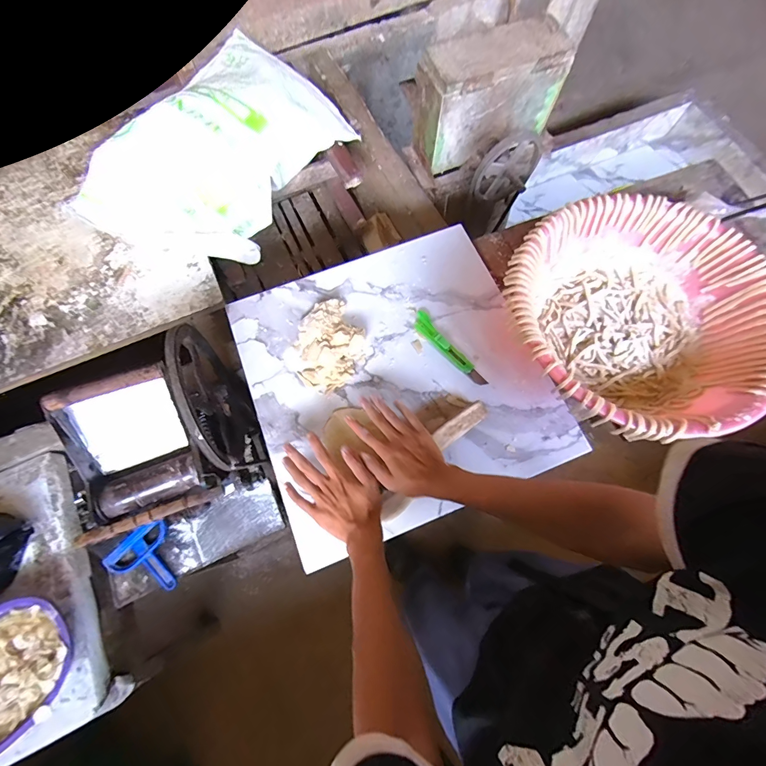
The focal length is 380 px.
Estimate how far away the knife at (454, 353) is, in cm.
67.4
